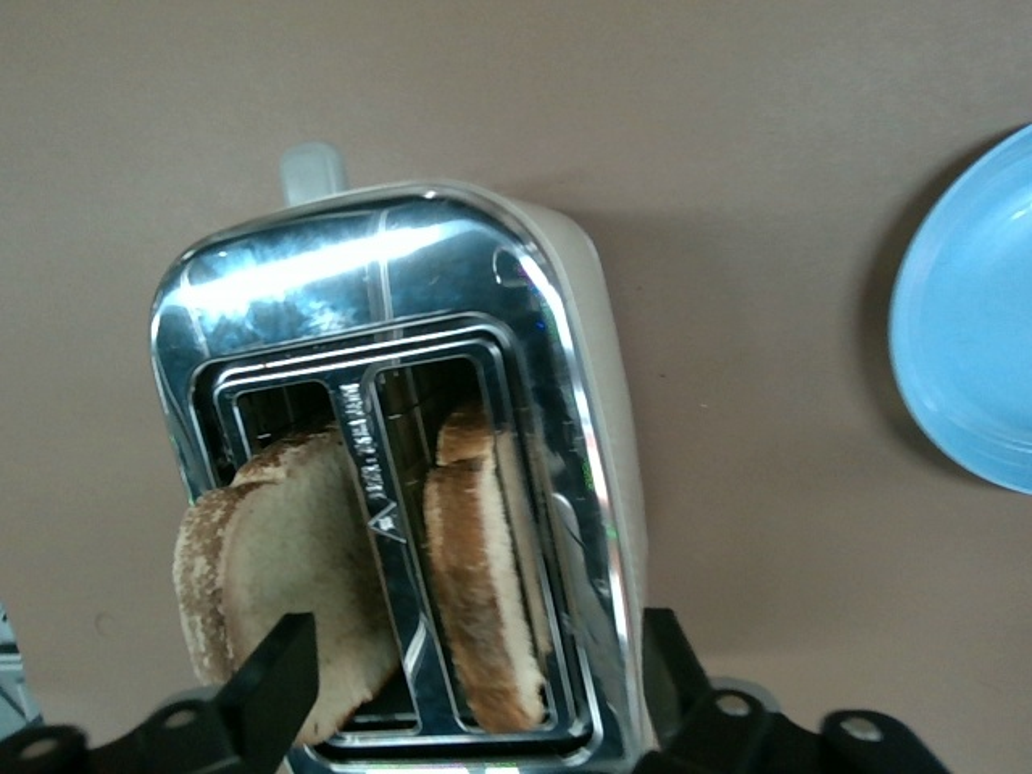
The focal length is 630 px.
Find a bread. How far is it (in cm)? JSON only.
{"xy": [474, 576], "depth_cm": 18.4}
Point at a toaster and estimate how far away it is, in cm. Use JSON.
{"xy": [360, 310], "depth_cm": 19.7}
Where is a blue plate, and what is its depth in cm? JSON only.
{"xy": [961, 299], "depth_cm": 32.2}
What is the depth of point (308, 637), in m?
0.149
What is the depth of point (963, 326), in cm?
32.5
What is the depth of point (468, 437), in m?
0.202
